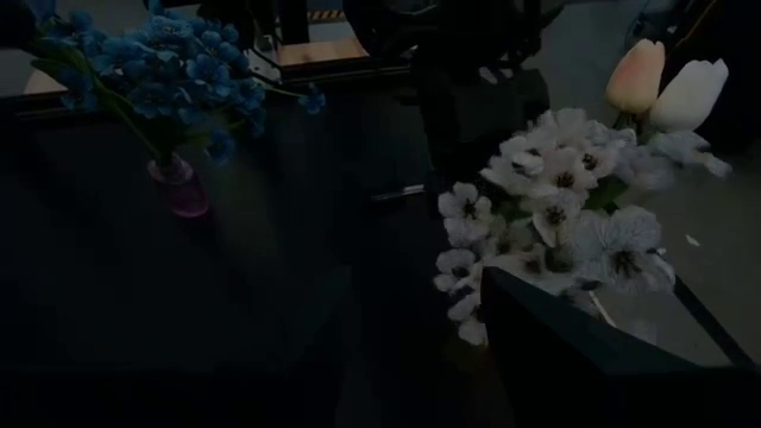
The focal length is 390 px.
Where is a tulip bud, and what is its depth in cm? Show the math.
Pixel: (687, 99)
Endpoints: (672, 82), (710, 108)
Span in pixels = sqrt((710 - 672)**2 + (108 - 82)**2) = 46 px
Actual span ~ 2.6 cm
Distance = focal length * actual span / span in pixels = 390 * 2.6 / 46 = 22.0 cm
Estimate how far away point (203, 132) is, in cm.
39.9
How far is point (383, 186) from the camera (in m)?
0.58
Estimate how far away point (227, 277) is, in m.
0.47
